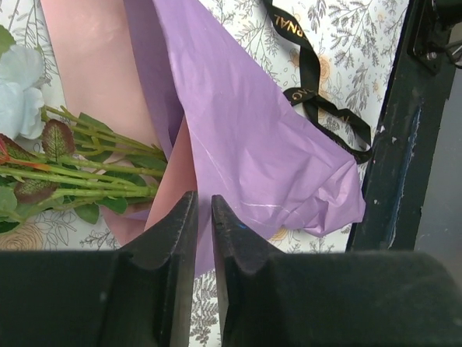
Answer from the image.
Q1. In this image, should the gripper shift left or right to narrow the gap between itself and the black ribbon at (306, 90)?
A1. Right

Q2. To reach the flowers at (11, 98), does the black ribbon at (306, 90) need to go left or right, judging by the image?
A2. Left

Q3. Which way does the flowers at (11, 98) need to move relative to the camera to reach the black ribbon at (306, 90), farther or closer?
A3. Farther

